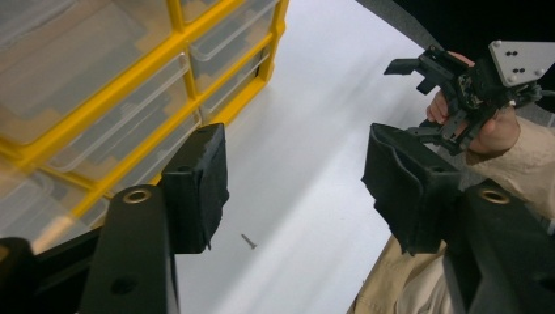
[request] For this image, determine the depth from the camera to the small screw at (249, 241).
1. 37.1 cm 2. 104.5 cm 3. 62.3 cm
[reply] 1. 37.1 cm
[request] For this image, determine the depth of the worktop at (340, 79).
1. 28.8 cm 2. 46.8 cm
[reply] 2. 46.8 cm
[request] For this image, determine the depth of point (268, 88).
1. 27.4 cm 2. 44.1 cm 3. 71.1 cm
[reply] 2. 44.1 cm
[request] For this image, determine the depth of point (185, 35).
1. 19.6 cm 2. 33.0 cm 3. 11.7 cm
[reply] 1. 19.6 cm
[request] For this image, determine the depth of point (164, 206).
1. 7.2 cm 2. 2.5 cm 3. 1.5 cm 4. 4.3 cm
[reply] 1. 7.2 cm
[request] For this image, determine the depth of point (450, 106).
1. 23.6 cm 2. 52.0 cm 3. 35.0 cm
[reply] 3. 35.0 cm
